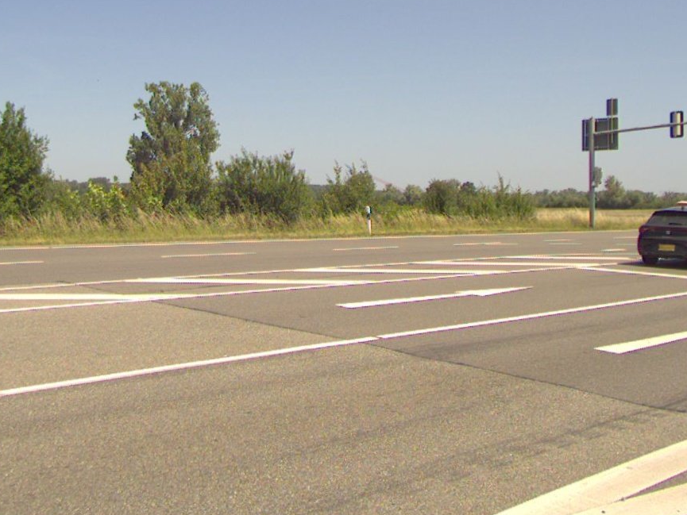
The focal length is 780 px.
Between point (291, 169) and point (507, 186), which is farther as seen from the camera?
point (507, 186)

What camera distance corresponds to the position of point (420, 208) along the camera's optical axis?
127 feet

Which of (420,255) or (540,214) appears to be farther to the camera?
(540,214)

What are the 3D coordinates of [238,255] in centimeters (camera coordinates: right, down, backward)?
(-229, -3, -1693)

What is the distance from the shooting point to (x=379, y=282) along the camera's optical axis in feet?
43.2

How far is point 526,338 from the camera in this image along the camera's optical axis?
8646 millimetres

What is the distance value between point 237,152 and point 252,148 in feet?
2.07

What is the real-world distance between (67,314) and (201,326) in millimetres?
1563

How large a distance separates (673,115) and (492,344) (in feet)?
134

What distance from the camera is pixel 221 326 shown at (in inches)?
329

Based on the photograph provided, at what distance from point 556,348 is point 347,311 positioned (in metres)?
2.66

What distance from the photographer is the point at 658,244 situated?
1957 centimetres

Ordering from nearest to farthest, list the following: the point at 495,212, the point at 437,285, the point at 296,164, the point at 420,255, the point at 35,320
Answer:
the point at 35,320 < the point at 437,285 < the point at 420,255 < the point at 296,164 < the point at 495,212

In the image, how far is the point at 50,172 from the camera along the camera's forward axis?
25447 mm

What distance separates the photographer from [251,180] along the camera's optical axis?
30139mm

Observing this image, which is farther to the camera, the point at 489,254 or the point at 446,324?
the point at 489,254

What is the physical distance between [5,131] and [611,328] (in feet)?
60.9

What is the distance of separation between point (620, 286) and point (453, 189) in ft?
95.7

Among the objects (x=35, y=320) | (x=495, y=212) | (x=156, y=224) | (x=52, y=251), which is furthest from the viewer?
(x=495, y=212)

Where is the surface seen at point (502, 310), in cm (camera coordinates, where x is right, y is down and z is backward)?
(196, 64, -1064)

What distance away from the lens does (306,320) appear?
9.06 metres

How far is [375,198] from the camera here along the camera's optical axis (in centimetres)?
3599

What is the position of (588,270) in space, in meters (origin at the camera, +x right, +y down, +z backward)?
(4.81, 0.20, -17.01)
